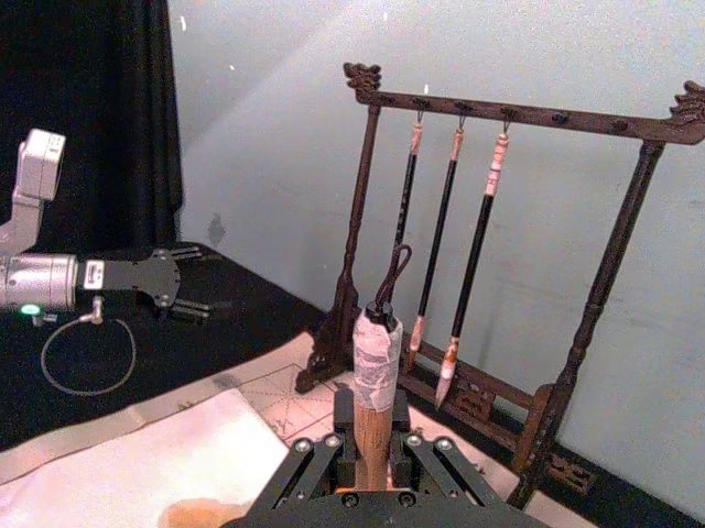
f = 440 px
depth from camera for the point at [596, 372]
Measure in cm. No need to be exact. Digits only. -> 46
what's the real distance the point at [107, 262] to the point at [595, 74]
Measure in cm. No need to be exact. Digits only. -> 52
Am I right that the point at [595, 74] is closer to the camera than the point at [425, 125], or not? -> Yes
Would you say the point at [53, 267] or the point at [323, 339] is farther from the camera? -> point at [323, 339]
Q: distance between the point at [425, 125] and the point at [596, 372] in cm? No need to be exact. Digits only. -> 35
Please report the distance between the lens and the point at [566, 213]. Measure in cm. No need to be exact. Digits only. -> 45
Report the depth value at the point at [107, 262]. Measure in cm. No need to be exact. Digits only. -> 45
